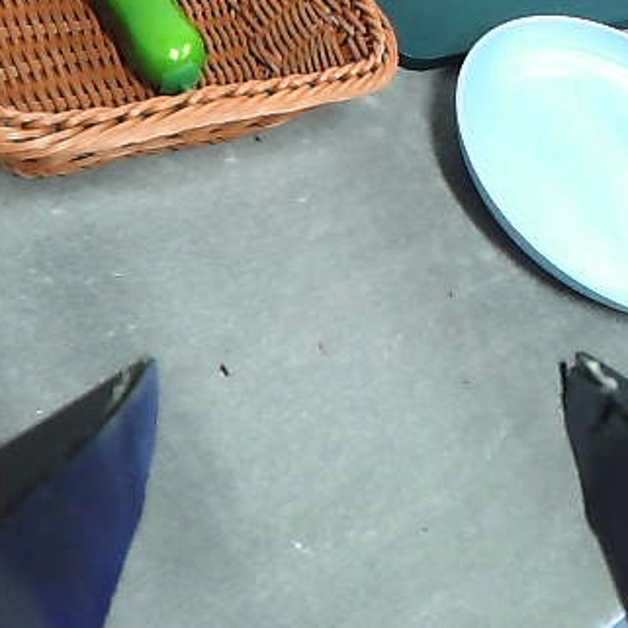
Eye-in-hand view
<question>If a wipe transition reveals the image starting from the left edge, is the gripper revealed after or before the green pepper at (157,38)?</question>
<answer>After</answer>
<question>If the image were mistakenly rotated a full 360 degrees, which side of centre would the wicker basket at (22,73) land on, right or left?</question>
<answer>Left</answer>
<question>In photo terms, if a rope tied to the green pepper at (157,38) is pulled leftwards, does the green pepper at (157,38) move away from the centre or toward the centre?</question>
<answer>Away from the centre</answer>
